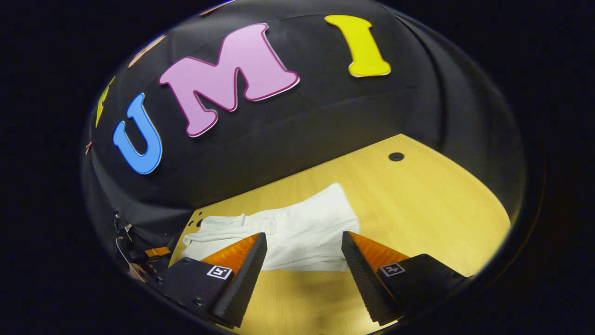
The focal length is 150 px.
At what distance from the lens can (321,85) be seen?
0.36 metres

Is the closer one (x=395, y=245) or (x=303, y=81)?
(x=395, y=245)

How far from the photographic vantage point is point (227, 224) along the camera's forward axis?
46.8 centimetres

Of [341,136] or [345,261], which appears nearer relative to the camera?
[345,261]

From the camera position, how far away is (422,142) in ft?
1.72

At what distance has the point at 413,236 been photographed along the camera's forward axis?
20.7 centimetres

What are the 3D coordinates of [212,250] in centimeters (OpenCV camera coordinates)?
(-29.8, 30.9, 38.2)

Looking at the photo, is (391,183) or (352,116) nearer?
(391,183)

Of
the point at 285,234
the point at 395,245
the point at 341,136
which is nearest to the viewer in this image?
the point at 395,245

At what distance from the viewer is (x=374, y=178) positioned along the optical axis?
39.6cm

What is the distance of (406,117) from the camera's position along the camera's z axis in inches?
18.09

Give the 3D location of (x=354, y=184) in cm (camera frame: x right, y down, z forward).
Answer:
(16.6, 4.6, 41.5)

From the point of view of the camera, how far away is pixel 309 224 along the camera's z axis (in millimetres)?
329

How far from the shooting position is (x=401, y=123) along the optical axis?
1.570 feet

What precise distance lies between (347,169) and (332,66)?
1.251 feet

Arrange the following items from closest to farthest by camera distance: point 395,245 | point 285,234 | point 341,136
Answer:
point 395,245, point 285,234, point 341,136

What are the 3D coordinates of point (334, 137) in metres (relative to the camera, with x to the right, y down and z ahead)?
(0.123, -0.133, 0.487)

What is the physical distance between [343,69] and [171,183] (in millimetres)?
818

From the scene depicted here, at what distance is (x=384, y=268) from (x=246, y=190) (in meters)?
0.60

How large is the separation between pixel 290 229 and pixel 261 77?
45.8 centimetres

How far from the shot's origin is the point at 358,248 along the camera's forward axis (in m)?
0.10

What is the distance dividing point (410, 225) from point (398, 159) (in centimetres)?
26.6

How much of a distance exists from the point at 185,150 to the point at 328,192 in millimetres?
500
